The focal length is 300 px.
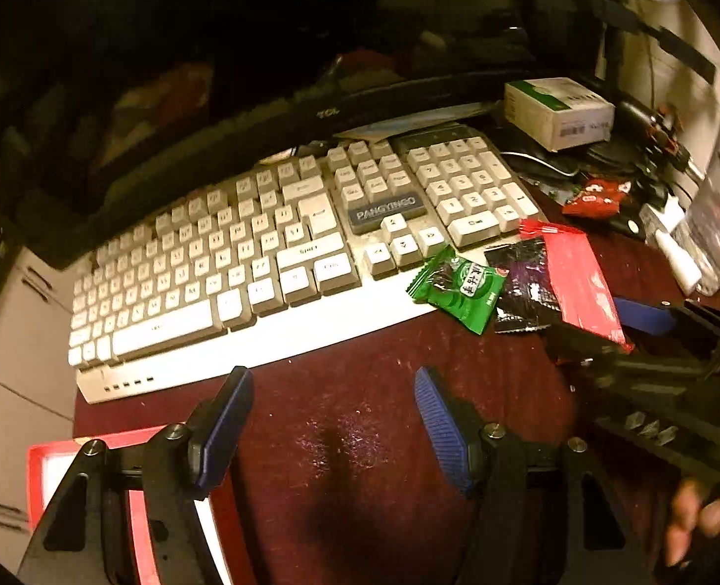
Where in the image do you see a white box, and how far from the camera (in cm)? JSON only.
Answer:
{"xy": [559, 107], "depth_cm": 18.0}

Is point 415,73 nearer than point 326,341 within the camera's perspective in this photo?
No

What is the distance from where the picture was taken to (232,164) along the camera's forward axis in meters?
0.233

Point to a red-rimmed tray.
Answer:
(35,461)

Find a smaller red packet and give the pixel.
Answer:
(596, 196)

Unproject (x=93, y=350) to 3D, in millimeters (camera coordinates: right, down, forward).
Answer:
(-229, 51, 185)

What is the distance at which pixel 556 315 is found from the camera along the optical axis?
157 millimetres

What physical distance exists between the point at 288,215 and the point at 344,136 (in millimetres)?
95

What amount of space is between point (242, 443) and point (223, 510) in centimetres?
4.8

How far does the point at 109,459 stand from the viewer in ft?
0.185

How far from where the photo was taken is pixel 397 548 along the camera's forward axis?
11.6 cm

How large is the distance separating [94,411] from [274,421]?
0.190 meters

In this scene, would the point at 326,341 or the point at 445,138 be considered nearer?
the point at 326,341

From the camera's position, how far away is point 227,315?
0.187 m

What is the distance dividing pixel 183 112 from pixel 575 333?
30.1 cm

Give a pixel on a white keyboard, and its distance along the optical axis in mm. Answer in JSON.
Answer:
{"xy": [231, 263], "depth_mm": 203}

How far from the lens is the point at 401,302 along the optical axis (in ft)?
0.638

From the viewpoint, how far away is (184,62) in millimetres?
145

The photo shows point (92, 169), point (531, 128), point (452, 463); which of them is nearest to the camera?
point (452, 463)

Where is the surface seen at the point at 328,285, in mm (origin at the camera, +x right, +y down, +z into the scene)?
(-20, -4, 194)

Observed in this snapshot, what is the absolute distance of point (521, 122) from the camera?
0.749ft
